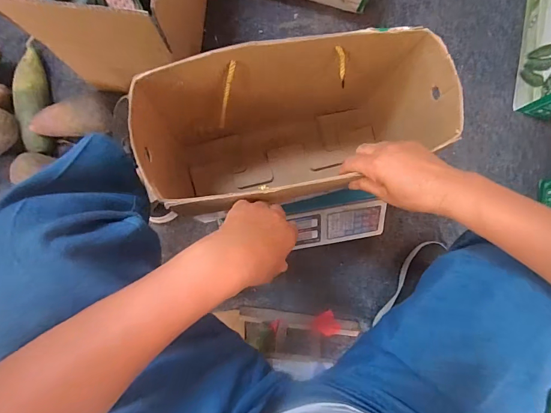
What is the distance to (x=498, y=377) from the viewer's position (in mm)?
304

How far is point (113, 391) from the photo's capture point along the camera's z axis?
0.834 feet

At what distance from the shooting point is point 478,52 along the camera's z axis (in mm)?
771

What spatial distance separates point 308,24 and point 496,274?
0.678m

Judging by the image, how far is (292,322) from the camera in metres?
0.707

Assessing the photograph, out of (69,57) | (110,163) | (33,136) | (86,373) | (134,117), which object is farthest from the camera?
(33,136)

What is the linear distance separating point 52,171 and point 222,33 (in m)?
0.541

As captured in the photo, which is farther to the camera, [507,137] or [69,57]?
[507,137]

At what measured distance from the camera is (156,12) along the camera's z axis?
18.78 inches

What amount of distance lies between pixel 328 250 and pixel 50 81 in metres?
0.676

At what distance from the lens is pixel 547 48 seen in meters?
0.686

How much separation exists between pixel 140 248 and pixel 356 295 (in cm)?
50.7

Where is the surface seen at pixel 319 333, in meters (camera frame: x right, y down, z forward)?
(0.090, 0.254, 0.679)

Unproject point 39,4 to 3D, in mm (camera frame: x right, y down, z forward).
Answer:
(-331, -287, 508)

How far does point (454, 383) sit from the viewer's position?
334mm

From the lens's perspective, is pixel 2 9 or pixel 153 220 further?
pixel 153 220

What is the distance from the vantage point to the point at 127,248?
1.091 ft

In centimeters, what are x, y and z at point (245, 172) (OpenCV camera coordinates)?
(-5.1, -6.2, 62.3)

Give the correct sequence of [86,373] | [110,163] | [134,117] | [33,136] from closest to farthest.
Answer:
[86,373] < [134,117] < [110,163] < [33,136]

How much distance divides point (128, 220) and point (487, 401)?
0.393 meters

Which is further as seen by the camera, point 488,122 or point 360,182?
point 488,122

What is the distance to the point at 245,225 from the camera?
0.313 meters

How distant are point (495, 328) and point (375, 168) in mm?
193
